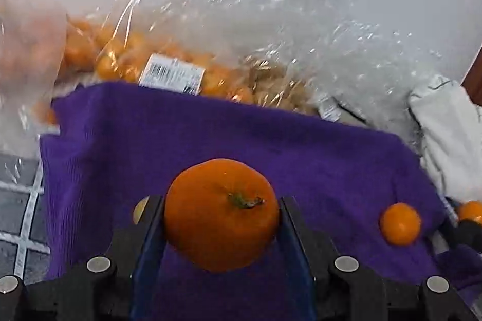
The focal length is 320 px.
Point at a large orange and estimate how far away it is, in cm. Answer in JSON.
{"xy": [222, 213], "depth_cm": 10.1}
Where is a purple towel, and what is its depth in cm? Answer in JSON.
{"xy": [128, 139], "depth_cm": 22.9}
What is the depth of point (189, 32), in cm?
32.9
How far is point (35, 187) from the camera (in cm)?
18.0
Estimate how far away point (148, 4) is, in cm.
30.5
